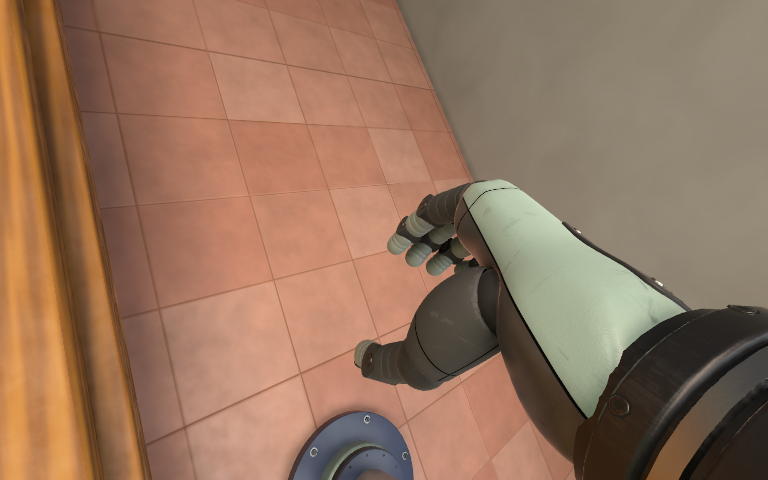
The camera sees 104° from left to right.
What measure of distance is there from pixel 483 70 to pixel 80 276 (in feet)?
7.04

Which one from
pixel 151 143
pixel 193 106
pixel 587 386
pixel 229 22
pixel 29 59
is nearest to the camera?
pixel 587 386

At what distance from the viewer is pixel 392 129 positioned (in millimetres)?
1835

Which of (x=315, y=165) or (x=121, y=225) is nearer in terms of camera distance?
(x=121, y=225)

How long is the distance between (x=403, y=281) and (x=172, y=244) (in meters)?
0.96

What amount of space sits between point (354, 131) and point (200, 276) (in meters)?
1.06

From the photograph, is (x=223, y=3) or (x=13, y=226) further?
(x=223, y=3)

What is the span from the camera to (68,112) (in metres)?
0.41

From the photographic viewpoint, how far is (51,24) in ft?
1.44

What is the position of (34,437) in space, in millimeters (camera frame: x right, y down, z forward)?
(-318, 180, 275)

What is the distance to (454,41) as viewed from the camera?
2.03 metres

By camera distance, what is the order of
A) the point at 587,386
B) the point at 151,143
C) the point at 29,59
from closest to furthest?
the point at 587,386 < the point at 29,59 < the point at 151,143

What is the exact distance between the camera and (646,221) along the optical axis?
55.49 inches

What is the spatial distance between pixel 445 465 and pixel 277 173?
1.45 m

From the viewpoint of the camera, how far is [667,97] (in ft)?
4.21

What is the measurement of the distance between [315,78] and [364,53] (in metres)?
0.50

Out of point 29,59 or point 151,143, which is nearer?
point 29,59

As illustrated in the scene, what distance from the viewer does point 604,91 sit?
1.45 meters

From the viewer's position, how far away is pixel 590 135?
59.94 inches

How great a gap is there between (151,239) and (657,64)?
209.9 centimetres

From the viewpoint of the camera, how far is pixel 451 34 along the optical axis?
2039 mm

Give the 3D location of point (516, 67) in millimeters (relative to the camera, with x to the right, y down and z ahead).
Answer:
(766, -997, 1746)

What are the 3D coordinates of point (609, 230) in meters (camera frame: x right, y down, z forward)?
(1.142, -0.048, 1.530)
